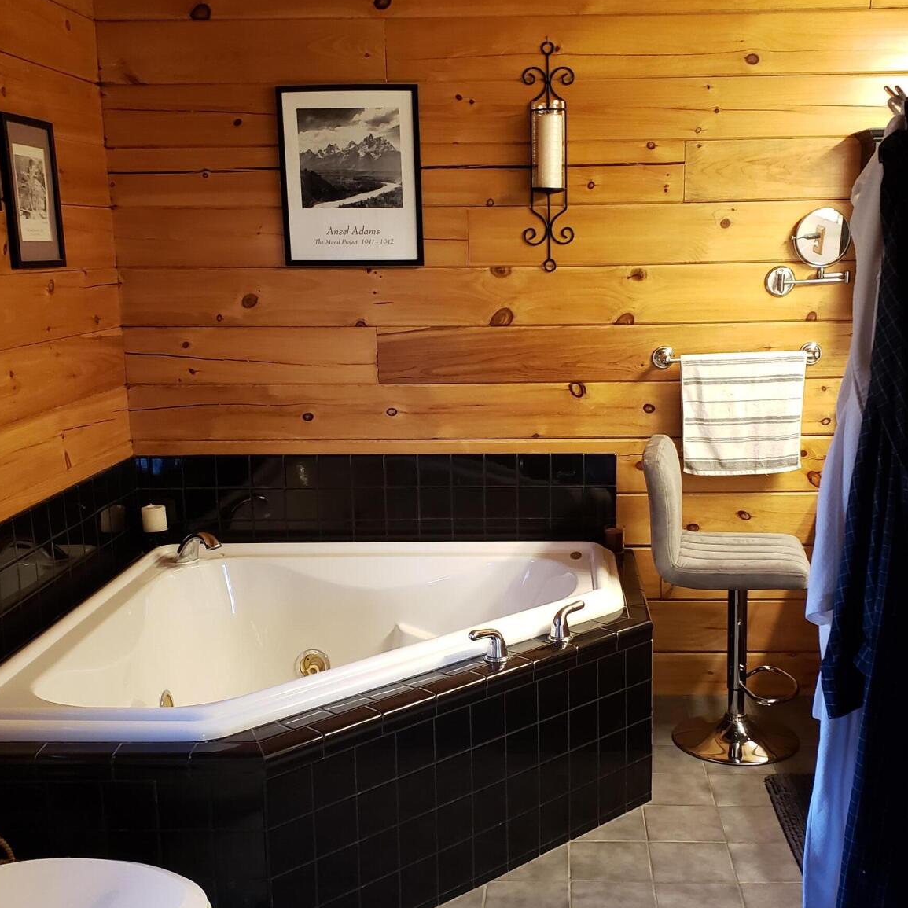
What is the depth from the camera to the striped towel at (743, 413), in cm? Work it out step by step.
Edges: (681, 410), (802, 410)
Actual size parallel to the image plane ≈ 38.6 cm
Apparent size = 802 - 681 = 121 px
Focal length ≈ 1180 px
Depth = focal length * actual size / apparent size = 1180 * 38.6 / 121 = 376.4 cm
